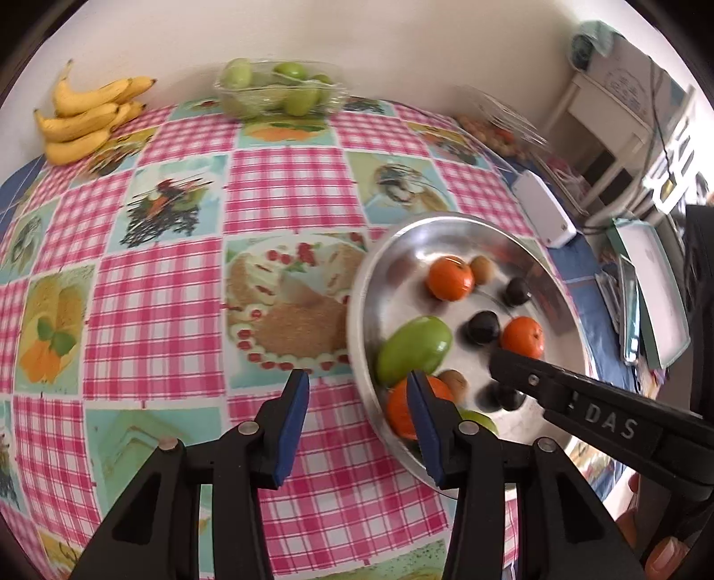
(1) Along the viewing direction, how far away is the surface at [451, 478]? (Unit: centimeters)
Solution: Its depth is about 6.2 cm.
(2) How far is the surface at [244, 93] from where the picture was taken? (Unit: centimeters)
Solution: The surface at [244, 93] sits about 23.4 cm away.
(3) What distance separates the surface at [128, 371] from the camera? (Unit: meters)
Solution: I'd estimate 0.136 m.
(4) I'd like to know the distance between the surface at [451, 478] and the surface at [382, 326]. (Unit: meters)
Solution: My estimate is 0.133 m.
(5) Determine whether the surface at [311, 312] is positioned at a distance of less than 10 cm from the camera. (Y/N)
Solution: N.
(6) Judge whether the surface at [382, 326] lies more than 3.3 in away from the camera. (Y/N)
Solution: Y.
